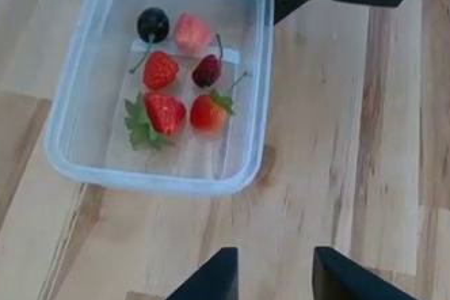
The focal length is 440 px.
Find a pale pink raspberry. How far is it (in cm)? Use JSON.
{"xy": [193, 33], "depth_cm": 31.8}
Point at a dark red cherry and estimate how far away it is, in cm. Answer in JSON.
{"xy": [206, 72], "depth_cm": 30.5}
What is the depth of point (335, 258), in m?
0.098
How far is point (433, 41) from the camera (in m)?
0.344
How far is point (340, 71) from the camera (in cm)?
32.9
